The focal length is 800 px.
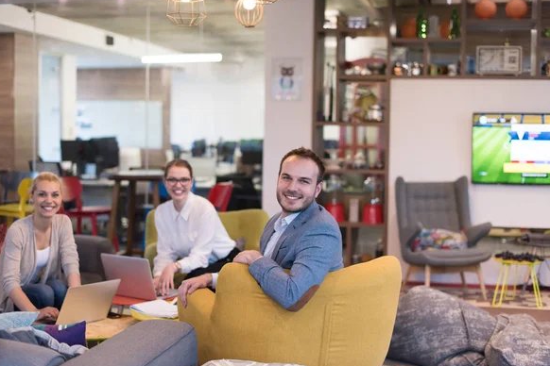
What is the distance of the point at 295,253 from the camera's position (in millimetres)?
3129

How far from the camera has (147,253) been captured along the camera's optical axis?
527 centimetres

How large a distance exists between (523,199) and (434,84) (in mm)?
1374

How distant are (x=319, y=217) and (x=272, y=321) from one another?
0.46 m

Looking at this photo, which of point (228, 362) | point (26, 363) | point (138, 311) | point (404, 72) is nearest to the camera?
point (26, 363)

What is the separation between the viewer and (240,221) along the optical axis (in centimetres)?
553

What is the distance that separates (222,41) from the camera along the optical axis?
8.76m

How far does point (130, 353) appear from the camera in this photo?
244 centimetres

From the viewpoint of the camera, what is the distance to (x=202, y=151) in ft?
29.2

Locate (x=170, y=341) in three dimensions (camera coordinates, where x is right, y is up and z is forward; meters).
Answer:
(-0.34, -0.52, 2.64)

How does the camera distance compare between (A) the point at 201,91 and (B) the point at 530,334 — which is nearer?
(B) the point at 530,334

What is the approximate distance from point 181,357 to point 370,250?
5.43 metres

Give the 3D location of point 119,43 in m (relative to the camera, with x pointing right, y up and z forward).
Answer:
(-1.72, 1.54, 8.88)

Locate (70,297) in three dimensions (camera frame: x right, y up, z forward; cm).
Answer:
(-89, -50, 351)

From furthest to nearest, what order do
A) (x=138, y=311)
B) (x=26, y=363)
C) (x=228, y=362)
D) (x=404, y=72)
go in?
1. (x=404, y=72)
2. (x=138, y=311)
3. (x=228, y=362)
4. (x=26, y=363)

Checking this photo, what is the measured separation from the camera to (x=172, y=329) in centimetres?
274

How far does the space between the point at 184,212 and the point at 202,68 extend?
4.26 metres

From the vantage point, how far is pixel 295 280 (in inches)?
114

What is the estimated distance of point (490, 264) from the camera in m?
7.68

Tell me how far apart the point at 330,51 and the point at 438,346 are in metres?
4.14

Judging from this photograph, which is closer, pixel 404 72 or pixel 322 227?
pixel 322 227

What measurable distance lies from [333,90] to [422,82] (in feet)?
2.90
